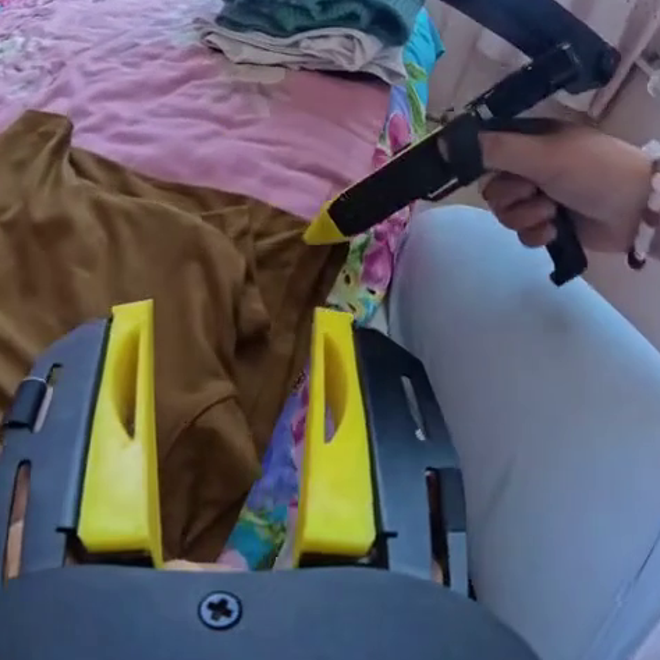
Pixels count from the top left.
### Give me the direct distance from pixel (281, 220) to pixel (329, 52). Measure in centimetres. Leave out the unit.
28.3

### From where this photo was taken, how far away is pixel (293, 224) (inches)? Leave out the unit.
11.9

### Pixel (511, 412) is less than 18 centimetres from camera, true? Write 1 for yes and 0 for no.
0

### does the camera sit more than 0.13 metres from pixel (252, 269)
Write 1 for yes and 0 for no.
1

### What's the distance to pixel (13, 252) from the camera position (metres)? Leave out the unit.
0.218

